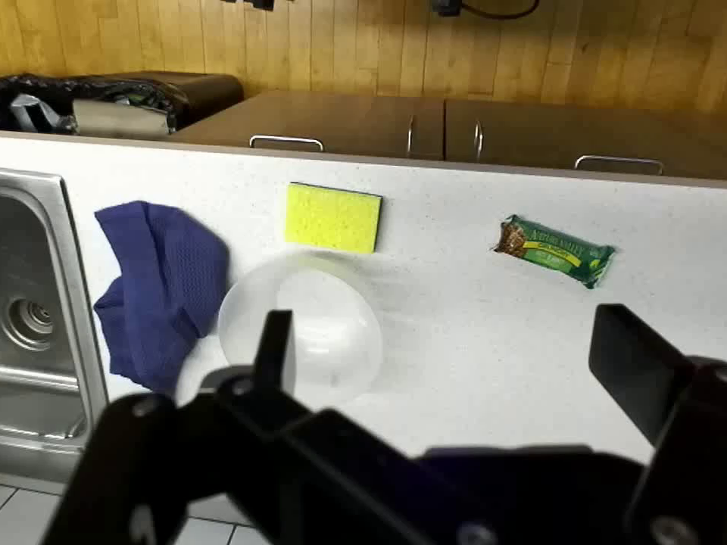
<question>Which lies at a shorter distance from the camera: the surface at column 556, row 446 or the surface at column 12, row 459? Answer in a sentence.</question>
<answer>The surface at column 556, row 446 is closer to the camera.</answer>
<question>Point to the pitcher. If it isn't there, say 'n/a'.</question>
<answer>n/a</answer>
<question>Please report the distance between the lens and the surface at column 449, row 153. Roughly is fine. Tell me briefly.</question>
<answer>Estimated at 798 millimeters.</answer>
<question>Is there a plastic bowl in this image? Yes or no?</question>
<answer>Yes.</answer>
